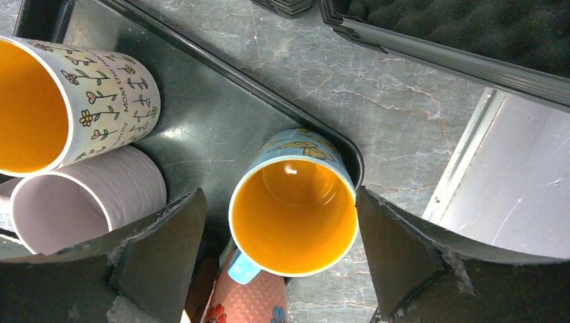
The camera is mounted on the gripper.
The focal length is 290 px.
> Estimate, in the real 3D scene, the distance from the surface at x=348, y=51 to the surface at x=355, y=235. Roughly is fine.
about 7 inches
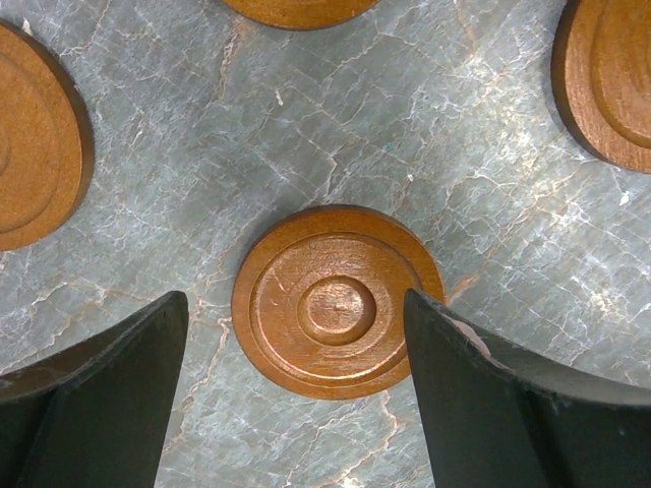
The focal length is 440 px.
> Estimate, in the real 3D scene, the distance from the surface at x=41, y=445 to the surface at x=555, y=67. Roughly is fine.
about 9 inches
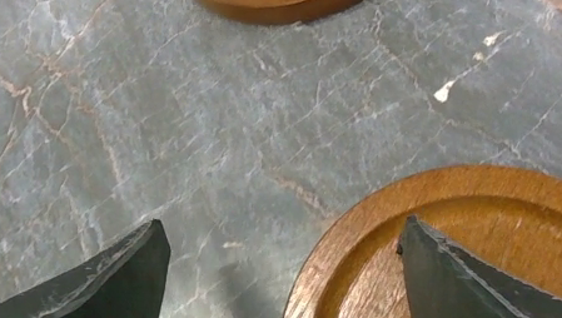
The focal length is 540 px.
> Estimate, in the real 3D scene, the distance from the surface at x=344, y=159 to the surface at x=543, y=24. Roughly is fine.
about 3 inches
